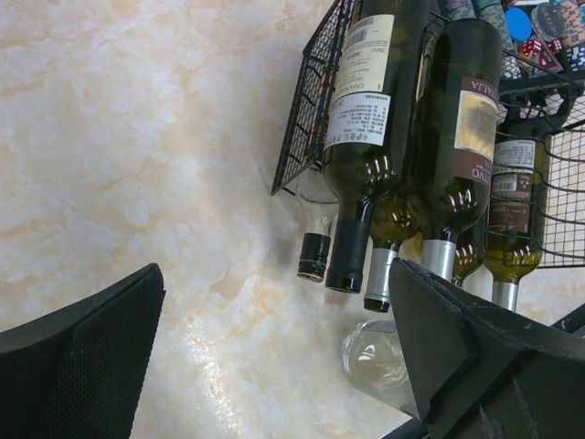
the wine bottle @ (375, 95) forward separation from the jaw tips along the approach axis ... 8.2 in.
the wine bottle @ (375, 95) L-R distance from jaws ... 3.1 in to the right.
